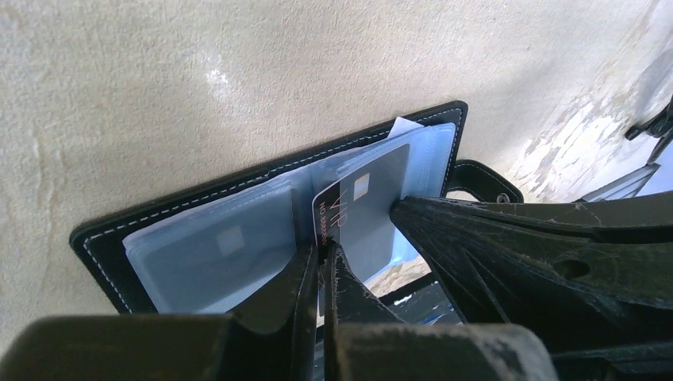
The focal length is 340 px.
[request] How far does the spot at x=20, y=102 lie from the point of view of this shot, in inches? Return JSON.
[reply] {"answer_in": 2.8}
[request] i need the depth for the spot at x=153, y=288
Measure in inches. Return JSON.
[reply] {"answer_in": 4.2}
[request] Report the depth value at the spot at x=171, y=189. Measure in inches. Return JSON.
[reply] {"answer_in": 4.1}
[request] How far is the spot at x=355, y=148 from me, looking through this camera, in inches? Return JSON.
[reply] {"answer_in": 5.3}
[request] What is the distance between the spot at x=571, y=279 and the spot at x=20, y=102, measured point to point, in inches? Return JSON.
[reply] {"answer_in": 5.8}
